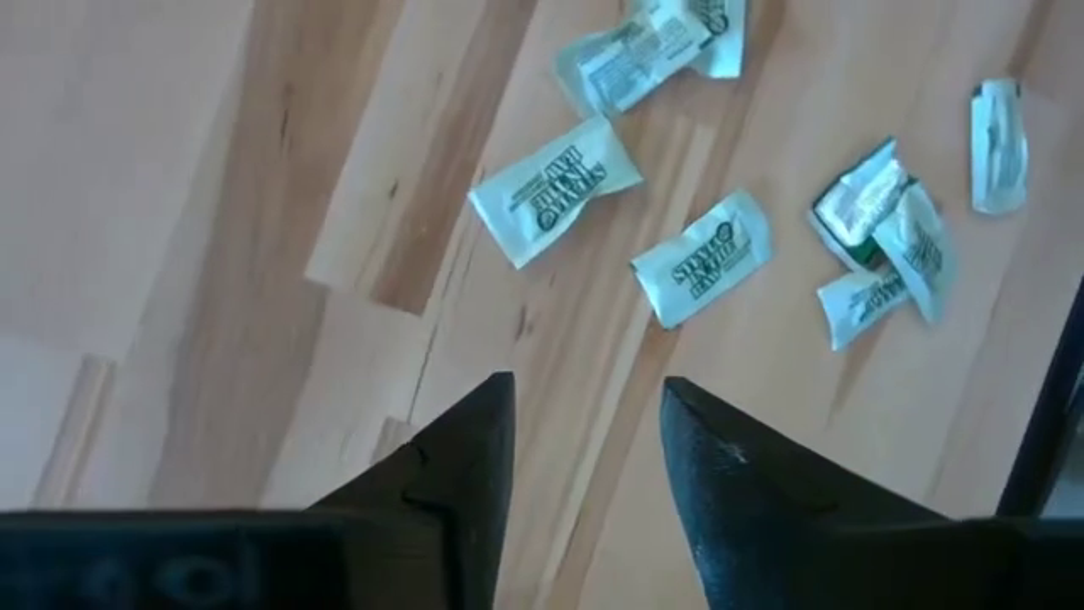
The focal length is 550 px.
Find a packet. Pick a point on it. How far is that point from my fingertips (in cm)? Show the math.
Where the fingertips would meet: pixel (597, 406), depth ≈ 11.0 cm
Packet: pixel (529, 202), depth ≈ 20.8 cm
Ahead = object depth - fingertip depth = 20.8 - 11.0 = 9.8 cm
Right of the fingertips ≈ -1.7 cm
Down from the fingertips ≈ -6.0 cm
Distance = √(ahead² + right² + down²) = √(9.8² + (-1.7)² + (-6.0)²) = 11.6 cm
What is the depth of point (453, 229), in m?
0.204
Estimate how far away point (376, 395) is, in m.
0.203
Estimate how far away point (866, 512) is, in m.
0.059
